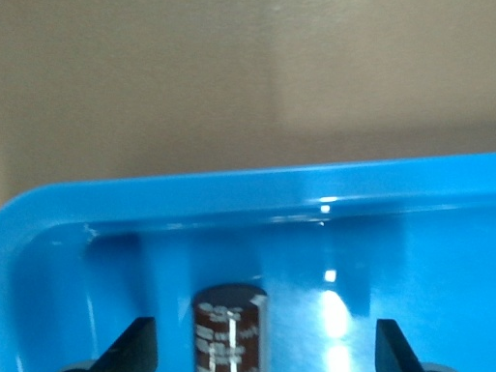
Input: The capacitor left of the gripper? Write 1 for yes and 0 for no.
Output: 1
